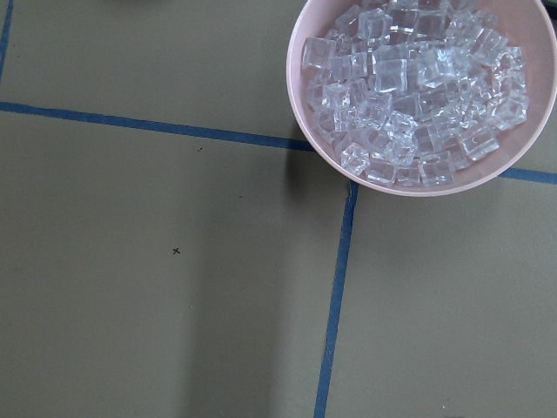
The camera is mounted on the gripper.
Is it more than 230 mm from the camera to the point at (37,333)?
Yes.
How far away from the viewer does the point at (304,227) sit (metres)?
0.405 m.
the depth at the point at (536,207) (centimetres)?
38.6 cm.
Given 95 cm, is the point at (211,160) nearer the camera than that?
Yes.
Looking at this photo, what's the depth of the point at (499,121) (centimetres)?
33.2 cm.
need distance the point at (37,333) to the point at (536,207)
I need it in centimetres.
51.9 cm.
